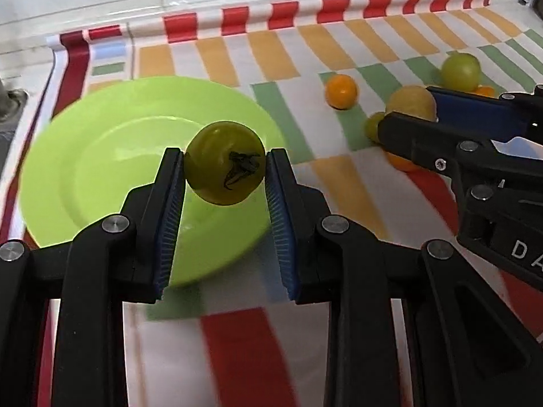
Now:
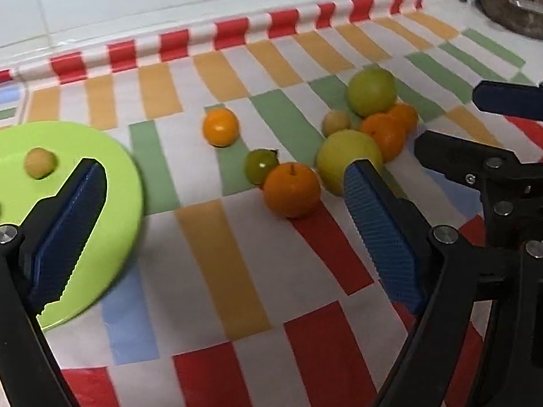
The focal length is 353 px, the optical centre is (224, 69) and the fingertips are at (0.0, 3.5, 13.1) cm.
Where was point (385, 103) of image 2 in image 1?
[474, 85]
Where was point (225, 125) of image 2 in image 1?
[347, 90]
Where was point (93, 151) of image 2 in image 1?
[228, 106]
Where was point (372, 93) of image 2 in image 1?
[464, 74]
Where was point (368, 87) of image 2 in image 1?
[461, 69]
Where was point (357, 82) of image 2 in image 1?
[450, 64]
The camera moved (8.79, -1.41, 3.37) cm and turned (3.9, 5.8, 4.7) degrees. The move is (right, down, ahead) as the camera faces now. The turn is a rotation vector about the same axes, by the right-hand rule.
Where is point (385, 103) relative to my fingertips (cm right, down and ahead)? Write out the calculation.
Match in image 1: (474, 85)
Lens distortion: too large to triangulate
Depth ≈ 30.3 cm
Right of the camera ≈ 14.9 cm
Down from the camera ≈ 3.2 cm
Offset = (right, down, depth) - fingertips = (14.9, 3.2, 30.3) - (0.0, 3.5, 13.1) = (14.9, -0.3, 17.2) cm
If I closed now, would that point be between the fingertips? no
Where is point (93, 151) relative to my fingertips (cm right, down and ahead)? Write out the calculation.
Match in image 1: (228, 106)
Lens distortion: too large to triangulate
Depth ≈ 28.7 cm
Right of the camera ≈ -11.5 cm
Down from the camera ≈ 7.2 cm
Offset = (right, down, depth) - fingertips = (-11.5, 7.2, 28.7) - (0.0, 3.5, 13.1) = (-11.5, 3.7, 15.6) cm
If I closed now, would that point be between the fingertips? no
